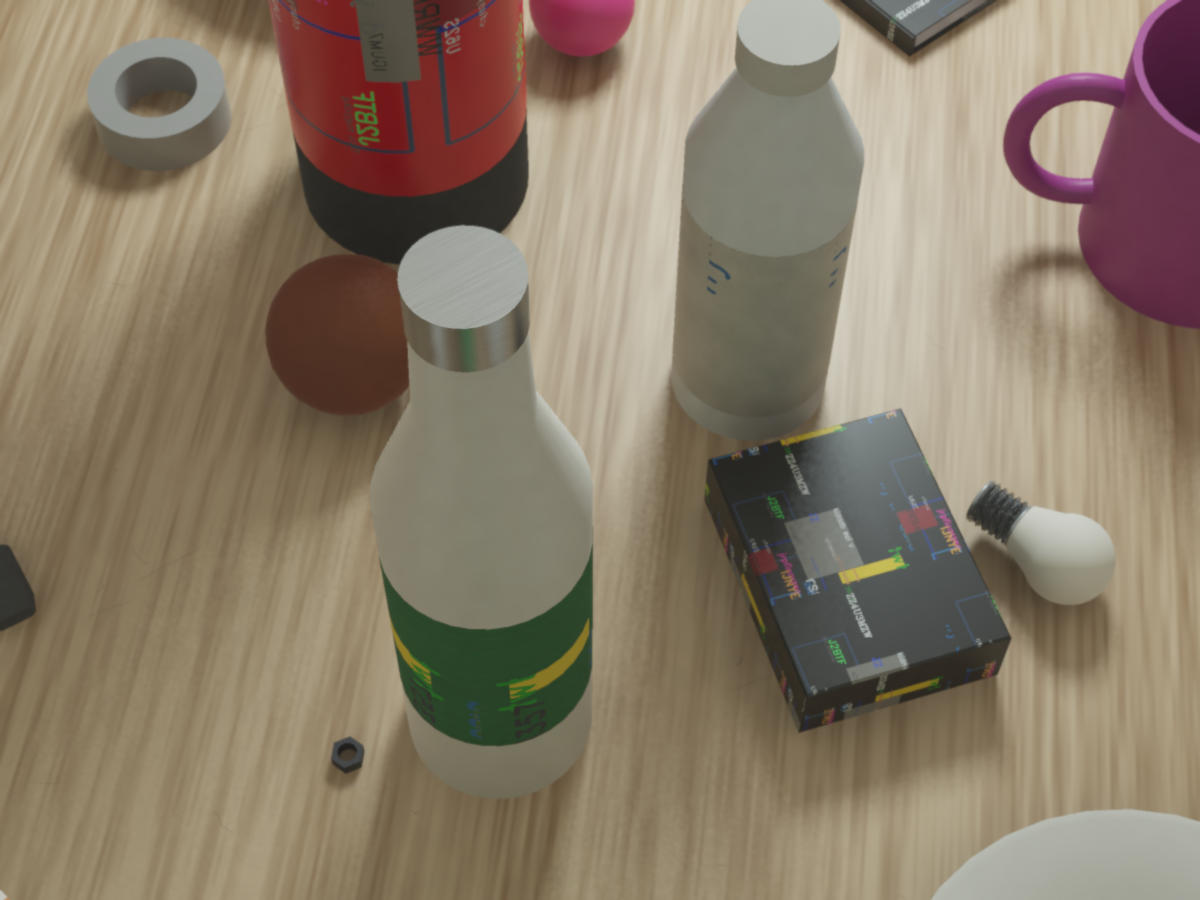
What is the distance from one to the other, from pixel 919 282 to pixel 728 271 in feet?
0.46

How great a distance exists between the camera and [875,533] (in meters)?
0.66

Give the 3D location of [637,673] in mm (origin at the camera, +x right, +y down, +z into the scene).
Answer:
(12, 74, 659)

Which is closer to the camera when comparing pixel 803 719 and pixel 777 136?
pixel 777 136

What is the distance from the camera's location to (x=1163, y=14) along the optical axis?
698 millimetres

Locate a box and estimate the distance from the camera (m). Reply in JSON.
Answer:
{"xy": [853, 569], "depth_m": 0.649}

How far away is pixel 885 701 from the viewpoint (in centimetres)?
64.7

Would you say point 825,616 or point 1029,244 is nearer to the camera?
point 825,616

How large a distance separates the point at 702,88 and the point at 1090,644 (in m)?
0.28

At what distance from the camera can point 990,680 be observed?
658mm

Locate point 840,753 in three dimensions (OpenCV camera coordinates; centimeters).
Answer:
(7.8, 9.8, 64.3)

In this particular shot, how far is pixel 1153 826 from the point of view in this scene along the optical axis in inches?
24.05

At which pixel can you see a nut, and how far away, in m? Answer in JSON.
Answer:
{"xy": [346, 746], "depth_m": 0.641}

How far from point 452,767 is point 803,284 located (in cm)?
18.9

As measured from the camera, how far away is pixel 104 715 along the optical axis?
2.131 ft

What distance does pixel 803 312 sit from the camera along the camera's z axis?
650mm

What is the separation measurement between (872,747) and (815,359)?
13.3cm

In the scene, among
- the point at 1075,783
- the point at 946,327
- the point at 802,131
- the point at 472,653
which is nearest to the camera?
the point at 472,653

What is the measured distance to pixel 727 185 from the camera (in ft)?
1.99
